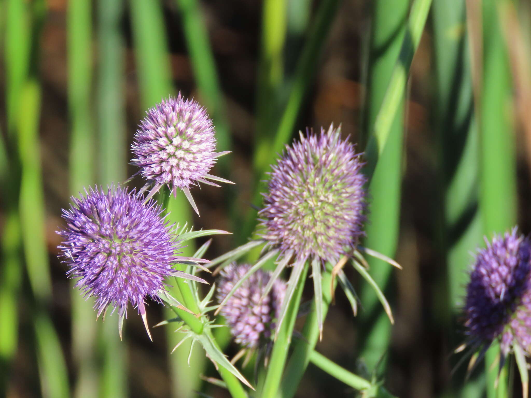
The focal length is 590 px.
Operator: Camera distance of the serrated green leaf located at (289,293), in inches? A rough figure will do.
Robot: 3 in
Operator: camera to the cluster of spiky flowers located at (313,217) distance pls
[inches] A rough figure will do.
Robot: 3 in
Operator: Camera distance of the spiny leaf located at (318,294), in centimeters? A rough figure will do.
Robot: 8 cm
